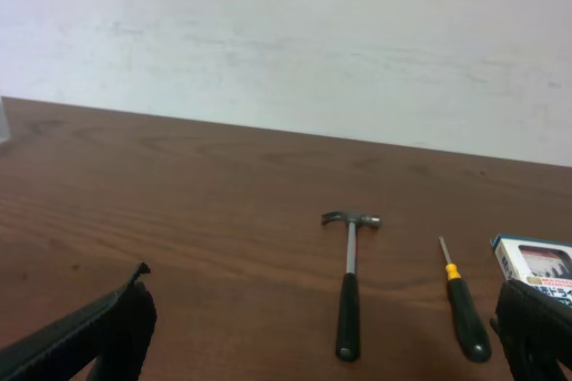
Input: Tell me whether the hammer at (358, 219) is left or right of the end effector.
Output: right
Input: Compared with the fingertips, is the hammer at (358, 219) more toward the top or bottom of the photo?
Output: top
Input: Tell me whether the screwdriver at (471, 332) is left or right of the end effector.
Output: right
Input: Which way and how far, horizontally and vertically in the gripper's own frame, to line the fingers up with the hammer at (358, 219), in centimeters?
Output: right: 4.0 centimeters, down: 14.0 centimeters
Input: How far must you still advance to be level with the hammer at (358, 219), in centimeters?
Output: around 28.3 centimeters
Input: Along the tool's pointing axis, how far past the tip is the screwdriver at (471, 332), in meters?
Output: around 0.135 meters
